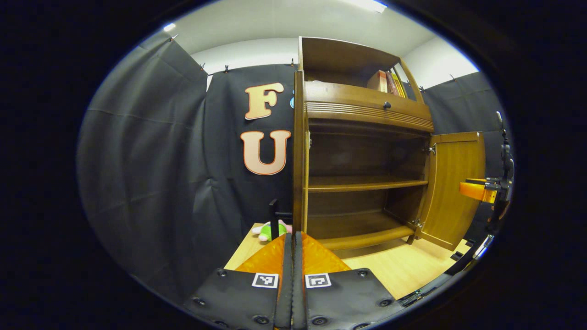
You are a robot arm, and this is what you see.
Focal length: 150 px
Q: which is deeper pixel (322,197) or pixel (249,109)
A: Pixel (249,109)
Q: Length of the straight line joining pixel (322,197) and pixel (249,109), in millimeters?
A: 794 millimeters
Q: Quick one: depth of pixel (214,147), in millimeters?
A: 883 millimeters
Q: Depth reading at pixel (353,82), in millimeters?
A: 760 millimeters
